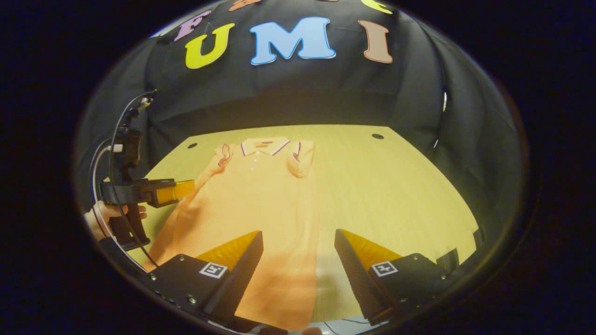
**Which one is closer to the lens, point <208, 144> or point <248, 218>, in this image? Reply in plain English.**
For point <208, 144> versus point <248, 218>, closer to the camera is point <248, 218>.

**What distance is there between point <381, 104> and point <274, 117>, in centimeters? Reply in plain English.**
The vector from point <381, 104> to point <274, 117> has a length of 50.4 centimetres.

**Does the camera see point <394, 205> from a shorter distance than point <381, 104>? Return a boolean.**
True

**What depth does the camera see point <274, 117> at, in centimeters? Reply in plain English.**
Measured from the camera, point <274, 117> is 62.7 centimetres away.

**How far from the camera would you say point <361, 107> is, in centimeters? Reply in plain English.**
From the lens, point <361, 107> is about 57.6 centimetres away.

**What is the distance between the camera and point <262, 131>, in centimeters? Reply in plain English.**
From where the picture was taken, point <262, 131> is about 61.6 centimetres away.

**Point <208, 144> is how far from point <248, 218>, in centimeters? Reply in plain English.**
A string stretched from point <248, 218> to point <208, 144> would measure 47.5 centimetres.

**If I drew a straight line from point <394, 205> to point <361, 107>, how long would it be, in centimeters? Reply in plain English.**
The Euclidean distance from point <394, 205> to point <361, 107> measures 52.1 centimetres.

